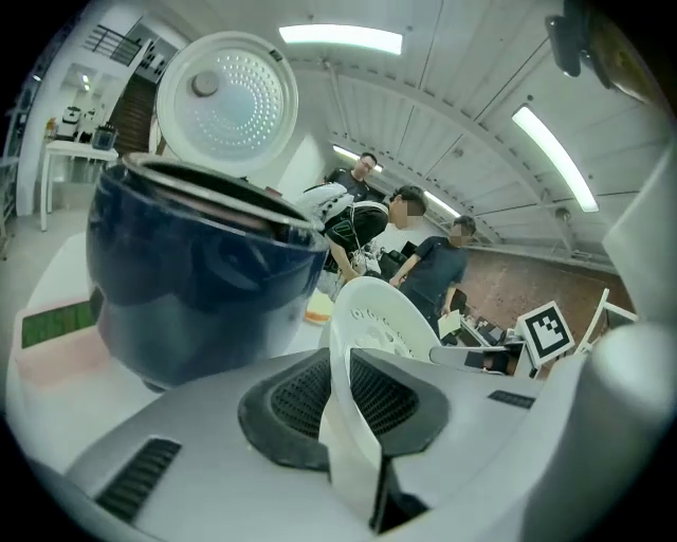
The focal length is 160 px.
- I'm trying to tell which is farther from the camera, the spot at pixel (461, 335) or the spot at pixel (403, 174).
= spot at pixel (403, 174)
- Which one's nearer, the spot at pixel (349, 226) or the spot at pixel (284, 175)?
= spot at pixel (349, 226)
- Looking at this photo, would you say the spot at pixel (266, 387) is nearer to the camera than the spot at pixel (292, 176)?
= Yes
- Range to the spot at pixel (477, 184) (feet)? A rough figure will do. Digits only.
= 7
